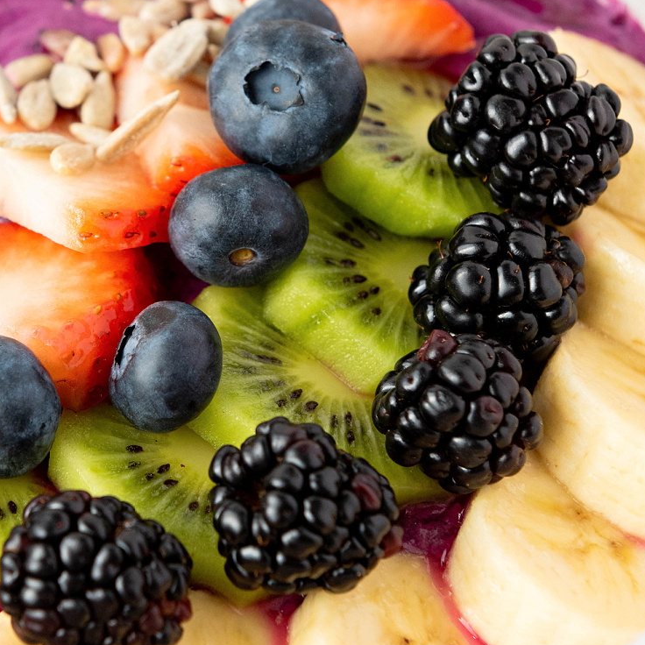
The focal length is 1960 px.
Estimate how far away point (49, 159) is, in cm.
24.3
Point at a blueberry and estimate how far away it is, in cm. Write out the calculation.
Pixel: (286, 95)
Edge pixels: (211, 112), (364, 77)
Apparent size = √((364 - 211)² + (112 - 77)²) = 157 px
Real size ≈ 1.8 cm
Depth = focal length · real size / apparent size = 1960 · 1.8 / 157 = 22.5 cm
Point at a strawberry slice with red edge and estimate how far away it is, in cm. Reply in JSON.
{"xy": [17, 304], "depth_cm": 23.1}
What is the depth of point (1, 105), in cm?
24.9
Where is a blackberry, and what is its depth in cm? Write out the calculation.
Pixel: (532, 128)
Edge pixels: (464, 72), (606, 188)
Apparent size = √((606 - 464)² + (188 - 72)²) = 183 px
Real size ≈ 2.1 cm
Depth = focal length · real size / apparent size = 1960 · 2.1 / 183 = 22.5 cm
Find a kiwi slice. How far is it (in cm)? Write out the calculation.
Pixel: (290, 392)
Edge pixels: (197, 304), (438, 498)
Apparent size = √((438 - 197)² + (498 - 304)²) = 309 px
Real size ≈ 3.6 cm
Depth = focal length · real size / apparent size = 1960 · 3.6 / 309 = 22.8 cm
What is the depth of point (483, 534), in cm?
21.4
